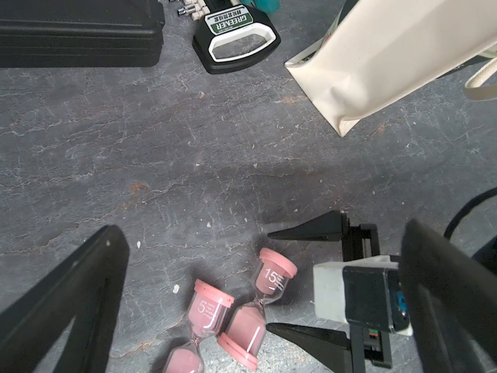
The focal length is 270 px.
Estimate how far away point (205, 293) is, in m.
0.277
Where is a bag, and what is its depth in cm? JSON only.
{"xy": [449, 7], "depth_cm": 23.5}
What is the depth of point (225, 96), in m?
0.386
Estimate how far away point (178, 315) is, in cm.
28.8
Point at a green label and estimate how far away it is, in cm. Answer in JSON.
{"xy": [231, 19], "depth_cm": 37.8}
